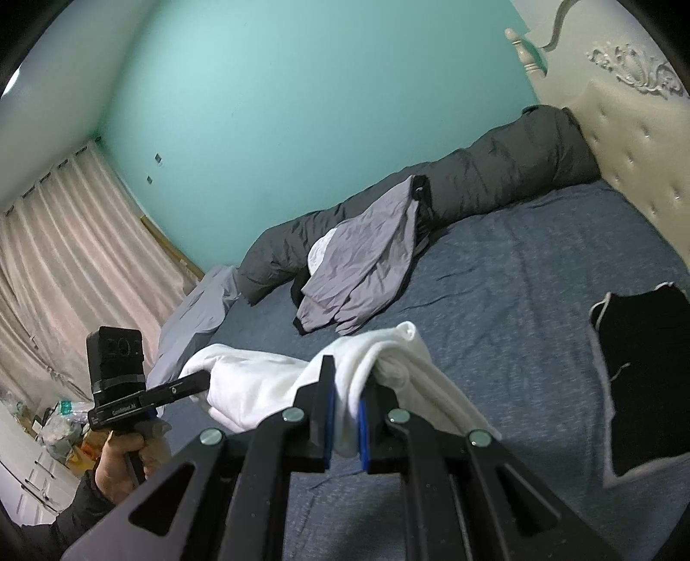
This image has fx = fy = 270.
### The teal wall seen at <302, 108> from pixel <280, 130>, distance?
16.7 centimetres

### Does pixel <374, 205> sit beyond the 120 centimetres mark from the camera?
no

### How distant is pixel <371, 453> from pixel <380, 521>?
44.6 centimetres

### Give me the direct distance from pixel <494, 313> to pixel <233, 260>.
184.0 centimetres

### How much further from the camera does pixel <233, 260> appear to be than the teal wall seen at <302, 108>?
89.1 centimetres

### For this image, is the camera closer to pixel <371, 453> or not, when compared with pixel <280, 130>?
yes

